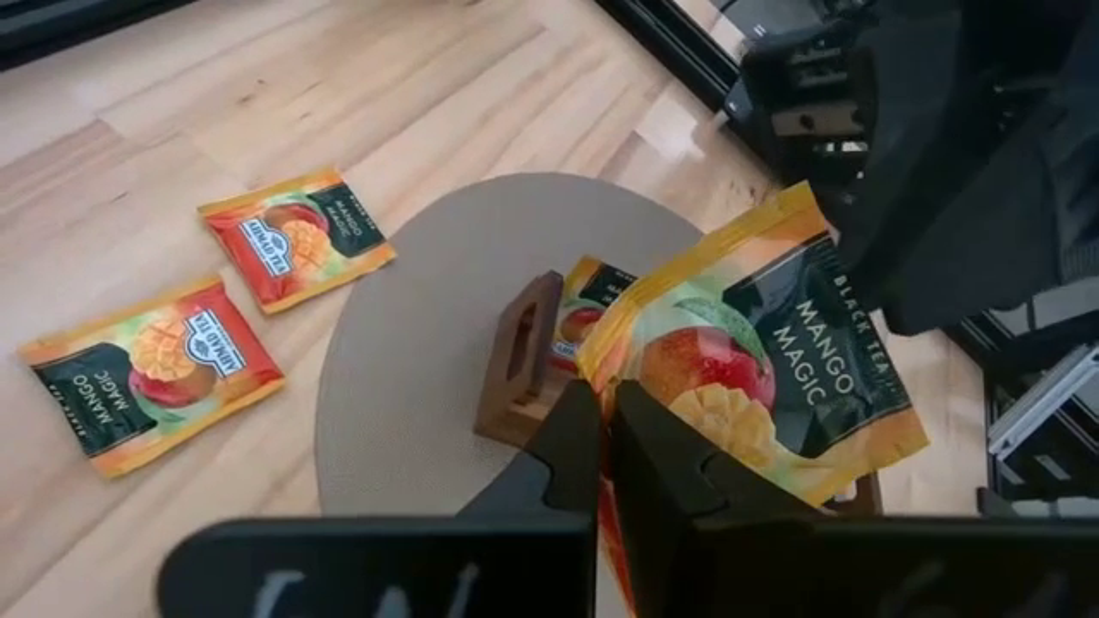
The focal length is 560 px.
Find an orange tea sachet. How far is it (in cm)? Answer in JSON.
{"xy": [150, 371], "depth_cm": 23.2}
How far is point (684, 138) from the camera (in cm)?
51.1
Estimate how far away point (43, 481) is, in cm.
20.6
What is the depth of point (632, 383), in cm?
10.5
